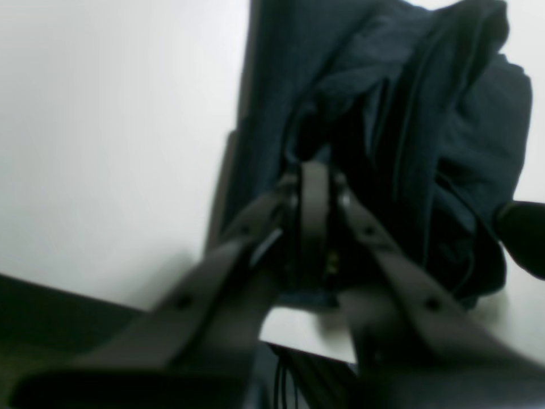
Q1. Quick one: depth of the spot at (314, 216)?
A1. About 9.8 centimeters

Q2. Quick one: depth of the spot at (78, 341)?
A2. About 93.9 centimeters

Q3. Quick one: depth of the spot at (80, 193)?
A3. About 17.2 centimeters

